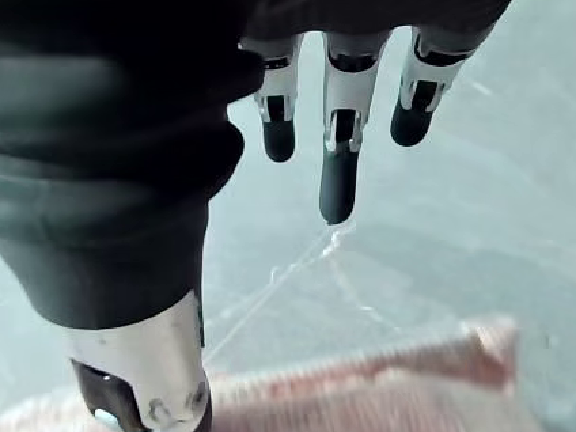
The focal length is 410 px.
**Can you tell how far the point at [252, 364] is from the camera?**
about 15.9 cm

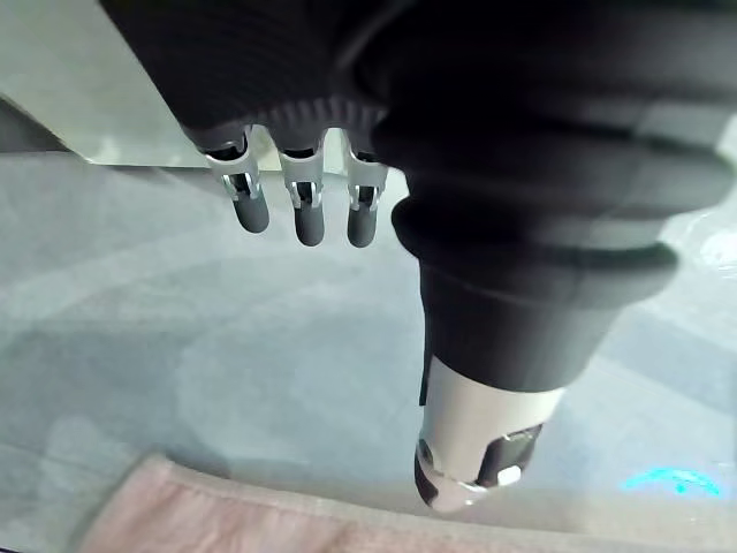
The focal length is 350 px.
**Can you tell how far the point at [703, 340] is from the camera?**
about 14.4 cm

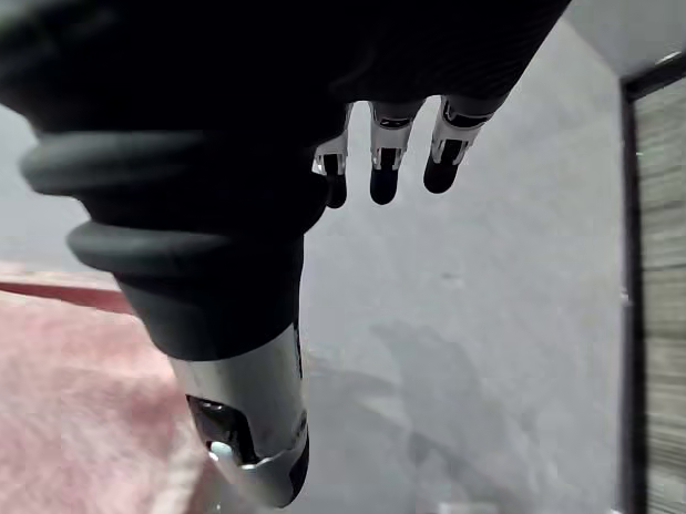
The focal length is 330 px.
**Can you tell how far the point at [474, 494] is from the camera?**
about 30.8 cm

